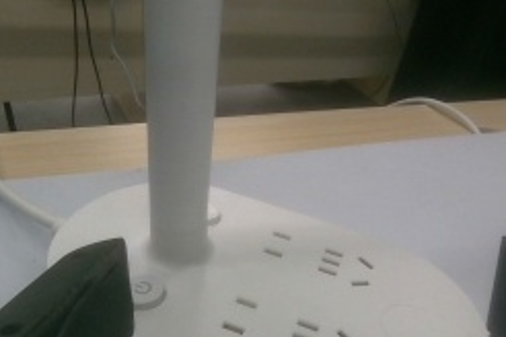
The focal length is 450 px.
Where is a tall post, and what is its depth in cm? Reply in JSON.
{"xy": [184, 120], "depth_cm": 14.0}
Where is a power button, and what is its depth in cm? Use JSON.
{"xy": [151, 292], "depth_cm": 16.2}
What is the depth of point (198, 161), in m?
0.15
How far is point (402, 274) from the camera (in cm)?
19.2
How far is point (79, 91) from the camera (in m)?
1.25
